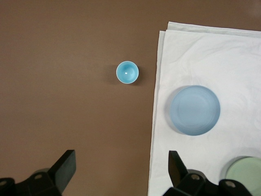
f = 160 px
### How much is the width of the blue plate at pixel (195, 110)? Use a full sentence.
In reality, the blue plate at pixel (195, 110) is 0.199 meters wide.

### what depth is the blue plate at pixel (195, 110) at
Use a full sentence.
The distance between the lens and the blue plate at pixel (195, 110) is 0.624 meters.

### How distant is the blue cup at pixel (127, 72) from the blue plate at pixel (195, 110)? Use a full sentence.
A string stretched from the blue plate at pixel (195, 110) to the blue cup at pixel (127, 72) would measure 0.309 meters.

